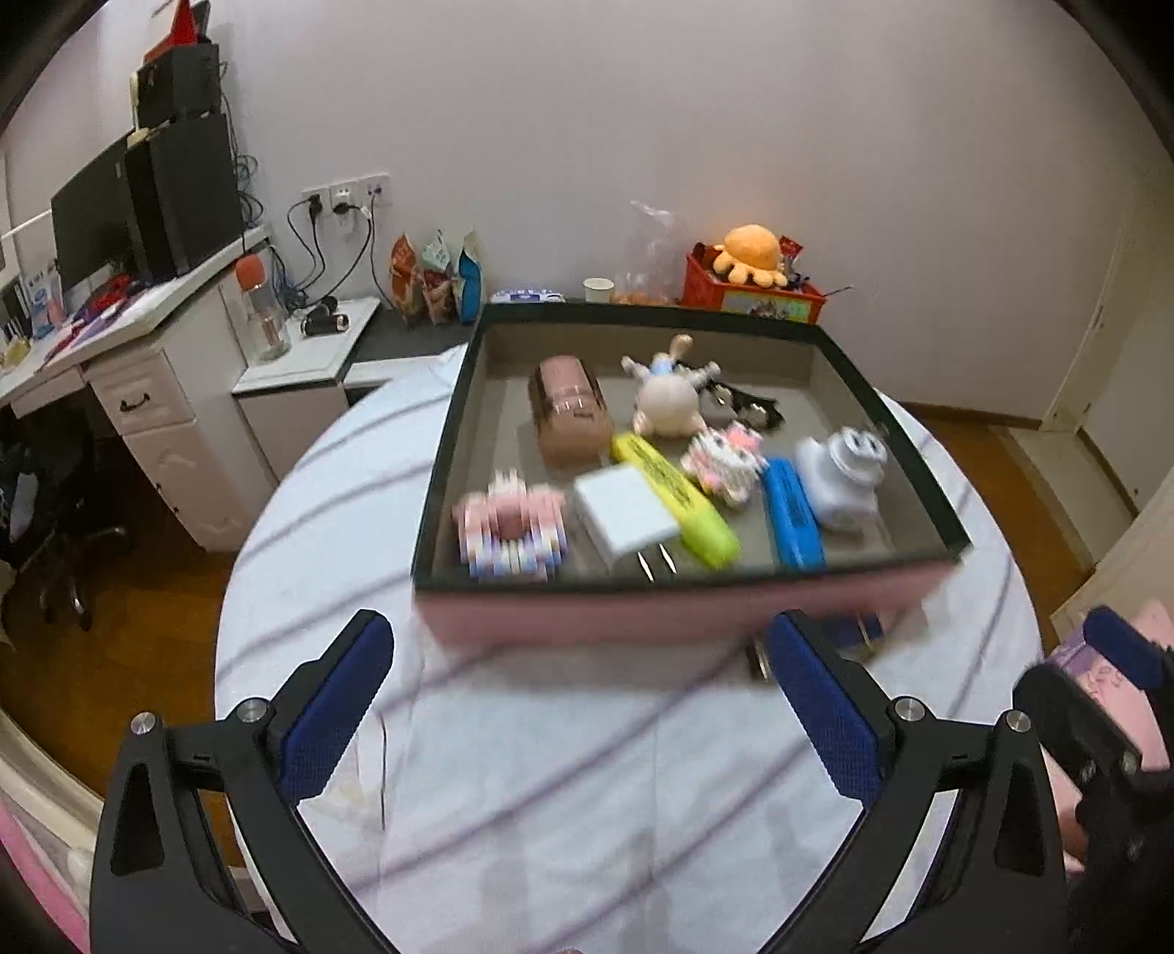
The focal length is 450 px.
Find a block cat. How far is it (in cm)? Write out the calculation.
Location: (723, 458)
Edge pixels: (692, 440), (759, 480)
Size in the image = √((759 - 692)² + (480 - 440)²) = 78 px
Physical size ≈ 4.7 cm
Distance from the camera = focal length × physical size / size in the image = 450 × 4.7 / 78 = 27.1 cm
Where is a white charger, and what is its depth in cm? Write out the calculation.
Location: (624, 514)
Edge pixels: (584, 524), (657, 495)
Size in the image = √((657 - 584)² + (524 - 495)²) = 79 px
Physical size ≈ 4.1 cm
Distance from the camera = focal length × physical size / size in the image = 450 × 4.1 / 79 = 23.4 cm
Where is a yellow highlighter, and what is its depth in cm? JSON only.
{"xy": [678, 500], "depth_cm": 24.4}
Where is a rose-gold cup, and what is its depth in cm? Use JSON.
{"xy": [569, 414], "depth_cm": 25.5}
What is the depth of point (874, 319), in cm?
125.1
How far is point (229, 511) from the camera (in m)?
0.91
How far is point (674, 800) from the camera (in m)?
0.15
